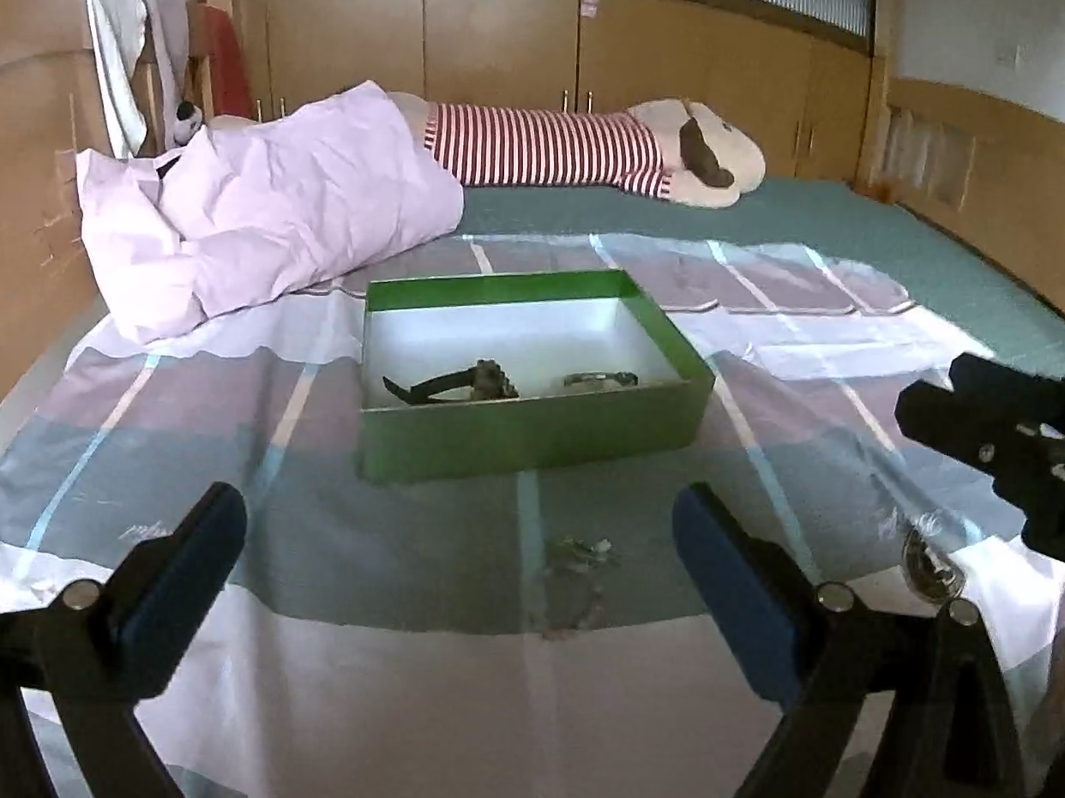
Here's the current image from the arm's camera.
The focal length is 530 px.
est. distance the bedsheet @ (392, 714) to the green box @ (544, 323)	41.2 cm
the green box_width	30.1 cm
the green box/the bedsheet @ (392, 714) closer to camera	the bedsheet
